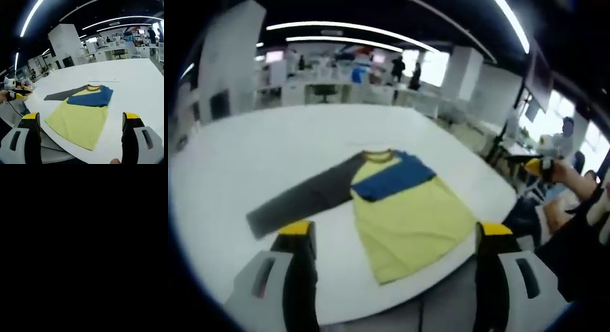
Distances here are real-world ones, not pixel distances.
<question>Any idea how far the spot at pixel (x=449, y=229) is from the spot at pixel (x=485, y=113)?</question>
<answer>It comes to 4.92 m.</answer>
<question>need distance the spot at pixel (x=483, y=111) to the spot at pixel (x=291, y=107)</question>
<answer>roughly 5.05 m</answer>
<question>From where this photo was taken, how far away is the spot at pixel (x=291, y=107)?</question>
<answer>0.81 m or so.</answer>
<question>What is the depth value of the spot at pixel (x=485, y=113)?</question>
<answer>The depth is 3.97 m.</answer>
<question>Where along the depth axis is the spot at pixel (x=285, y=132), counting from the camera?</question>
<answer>Estimated at 0.56 m.</answer>
